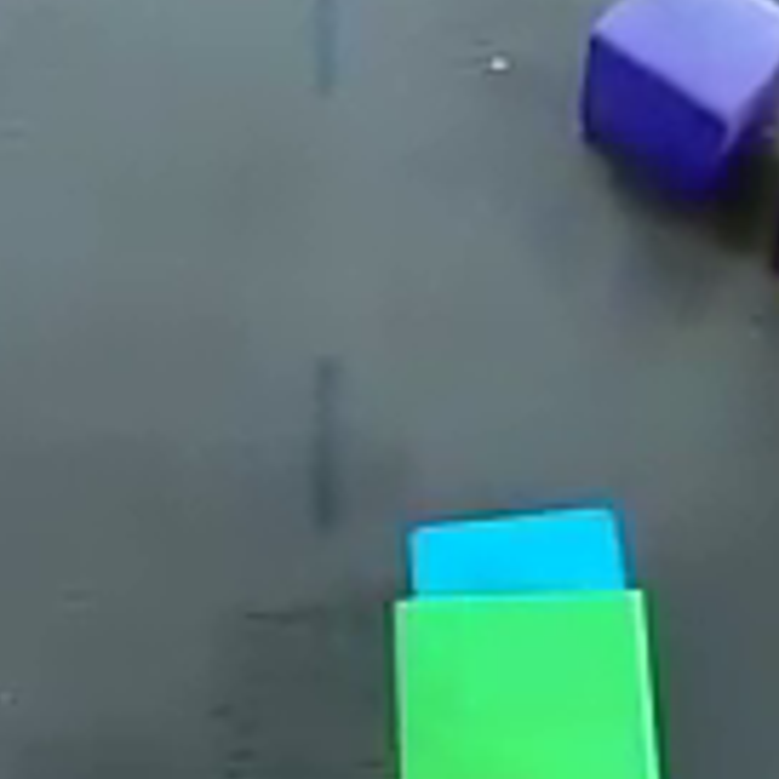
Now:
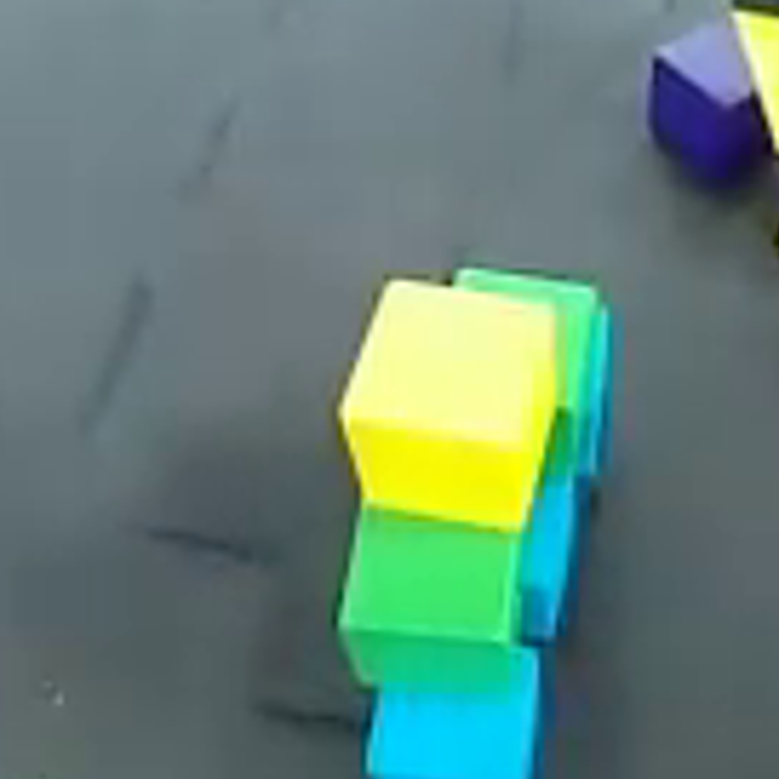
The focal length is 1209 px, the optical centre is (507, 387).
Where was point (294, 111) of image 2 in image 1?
[29, 172]
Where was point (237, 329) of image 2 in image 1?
[39, 574]
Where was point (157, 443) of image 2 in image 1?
out of view
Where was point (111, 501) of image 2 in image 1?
out of view
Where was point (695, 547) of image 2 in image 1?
out of view
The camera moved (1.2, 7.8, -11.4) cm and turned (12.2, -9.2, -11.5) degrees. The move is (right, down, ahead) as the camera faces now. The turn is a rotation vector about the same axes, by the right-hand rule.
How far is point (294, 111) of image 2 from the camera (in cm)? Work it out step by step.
Same point in image 1: (29, 172)
Lens distortion: too large to triangulate
Depth by eye ≈ 36.5 cm
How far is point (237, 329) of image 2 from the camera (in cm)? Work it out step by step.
Same point in image 1: (39, 574)
Lens distortion: too large to triangulate
Depth by eye ≈ 31.8 cm
